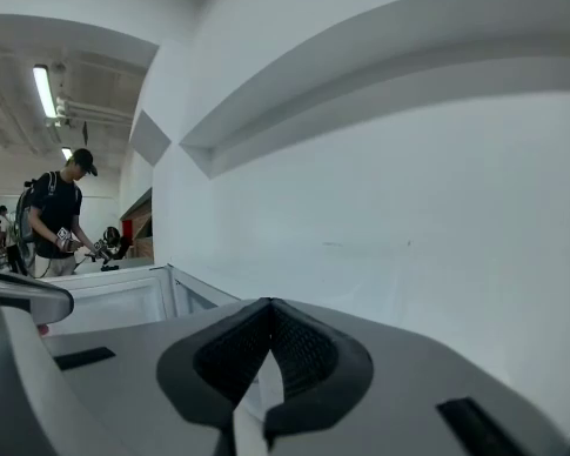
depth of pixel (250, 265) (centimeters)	62.5
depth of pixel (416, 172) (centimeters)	31.1
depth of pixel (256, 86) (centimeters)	39.1
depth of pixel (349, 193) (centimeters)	40.4
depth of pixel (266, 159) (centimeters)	55.5
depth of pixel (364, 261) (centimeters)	39.2
